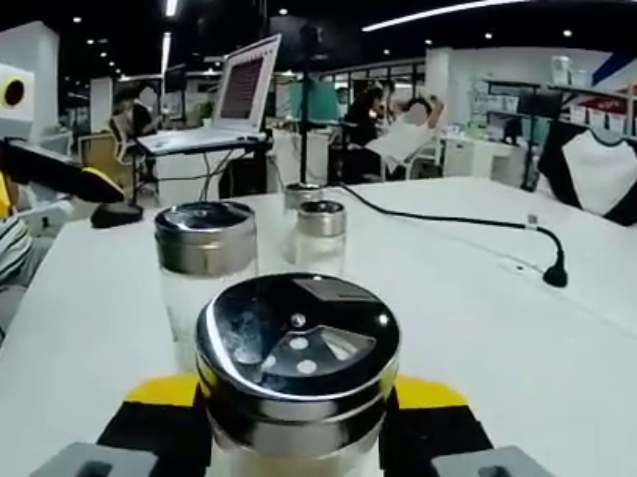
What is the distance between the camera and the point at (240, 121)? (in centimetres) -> 76.3 centimetres
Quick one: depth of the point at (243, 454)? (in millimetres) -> 71 millimetres
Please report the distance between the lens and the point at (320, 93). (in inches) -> 71.2 inches
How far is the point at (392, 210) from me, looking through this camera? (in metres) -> 0.611 metres
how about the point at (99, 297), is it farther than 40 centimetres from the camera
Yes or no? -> No
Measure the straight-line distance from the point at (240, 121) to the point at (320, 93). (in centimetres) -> 120.5 centimetres
